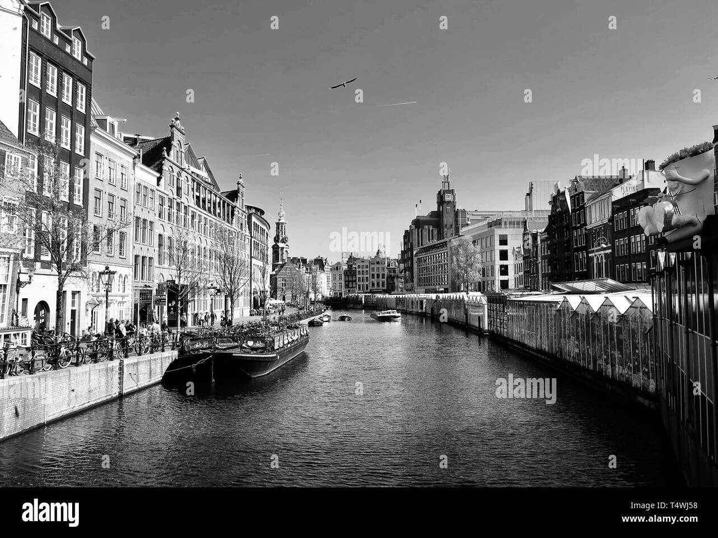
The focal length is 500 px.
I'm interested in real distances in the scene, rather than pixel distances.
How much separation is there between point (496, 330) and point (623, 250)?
61.1 ft

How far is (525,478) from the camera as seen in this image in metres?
15.7

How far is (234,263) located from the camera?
234 ft

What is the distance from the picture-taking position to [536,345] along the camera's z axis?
4466 cm

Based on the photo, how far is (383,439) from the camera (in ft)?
66.2

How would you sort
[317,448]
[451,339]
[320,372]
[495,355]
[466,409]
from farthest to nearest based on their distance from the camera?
[451,339], [495,355], [320,372], [466,409], [317,448]

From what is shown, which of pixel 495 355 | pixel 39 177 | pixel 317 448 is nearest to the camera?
pixel 317 448

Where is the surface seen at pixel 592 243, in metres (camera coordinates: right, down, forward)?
(33.63, -3.62, 71.70)

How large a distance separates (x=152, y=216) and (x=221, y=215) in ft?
79.8

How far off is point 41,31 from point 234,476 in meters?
34.8

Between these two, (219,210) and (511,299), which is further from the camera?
(219,210)

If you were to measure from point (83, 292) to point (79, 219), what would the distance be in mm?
11176

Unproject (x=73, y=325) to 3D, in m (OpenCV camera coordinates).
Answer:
(-22.30, 4.42, 38.85)

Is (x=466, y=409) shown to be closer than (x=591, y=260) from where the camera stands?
Yes

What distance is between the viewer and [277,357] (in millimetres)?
37915

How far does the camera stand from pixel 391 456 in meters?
18.1

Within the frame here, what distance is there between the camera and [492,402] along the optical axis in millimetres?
26817

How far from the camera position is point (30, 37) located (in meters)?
33.3

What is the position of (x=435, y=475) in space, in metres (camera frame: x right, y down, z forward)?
(2.48, 6.70, 16.14)

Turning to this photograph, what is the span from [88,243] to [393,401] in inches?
896

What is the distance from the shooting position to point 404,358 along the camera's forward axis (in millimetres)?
46494

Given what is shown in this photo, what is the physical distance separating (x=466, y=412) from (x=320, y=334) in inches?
2054

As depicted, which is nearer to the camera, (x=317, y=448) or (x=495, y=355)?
(x=317, y=448)
